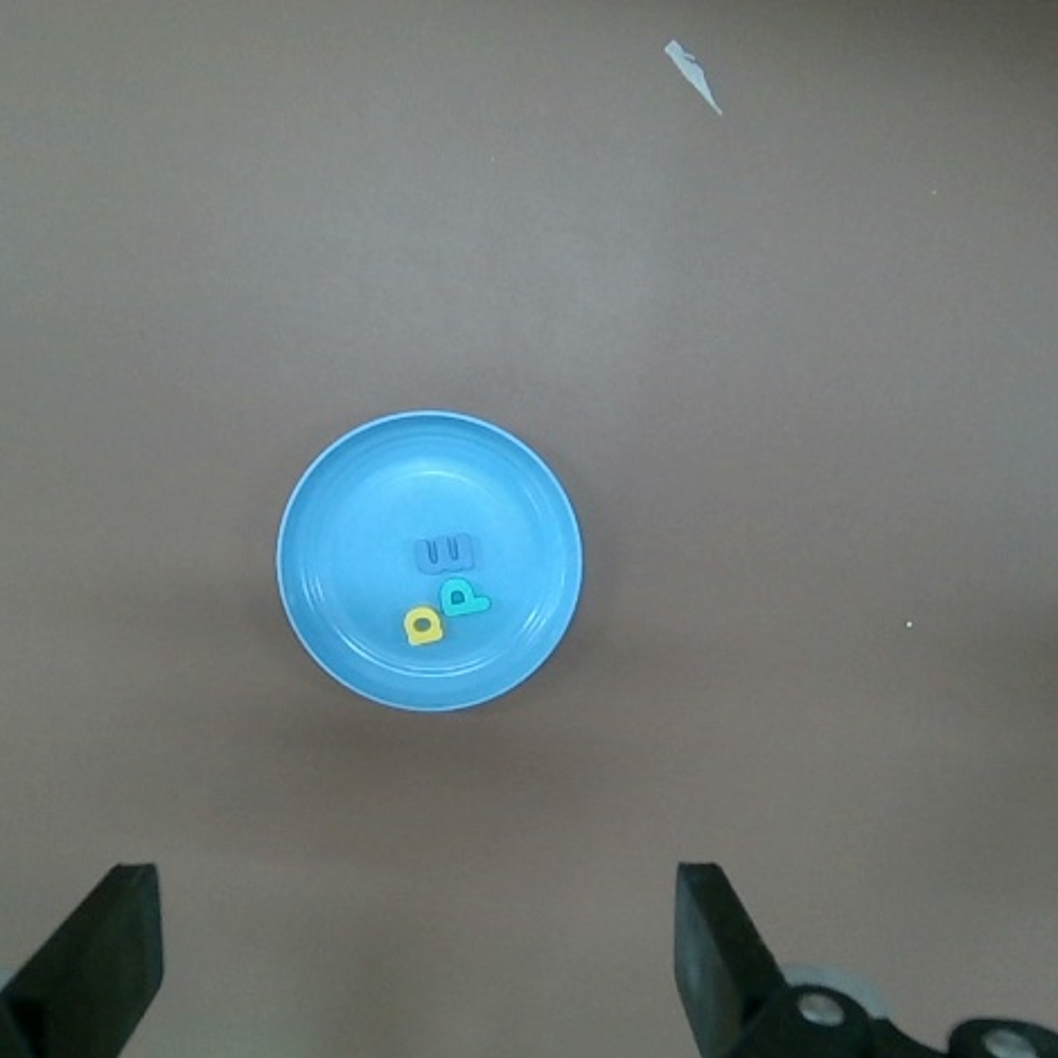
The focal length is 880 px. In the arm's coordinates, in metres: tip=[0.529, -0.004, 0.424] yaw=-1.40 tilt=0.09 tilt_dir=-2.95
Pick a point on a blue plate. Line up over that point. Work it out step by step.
Blue plate: at (431, 562)
Going straight down, the gripper lands at: (459, 528)
Gap right in the image ≈ -0.019 m
Gap up in the image ≈ -0.022 m
Image right, in the arm's axes = (cos(yaw), sin(yaw)) = (cos(-1.40), sin(-1.40)) = (0.170, -0.985)
Image up, in the arm's axes = (-sin(yaw), cos(yaw)) = (0.985, 0.170)
Move = gap right × image right + gap up × image up = -0.019 × (0.170, -0.985) + (-0.022) × (0.985, 0.170) = (-0.025, 0.015) m
New position = tip + move = (0.529, -0.004) + (-0.025, 0.015) = (0.504, 0.011) m
Length of the move = √((-0.025)² + 0.015²) = 0.029 m
Lined up before the move (within 0.02 m)? 0.029 ≥ 0.02, so no
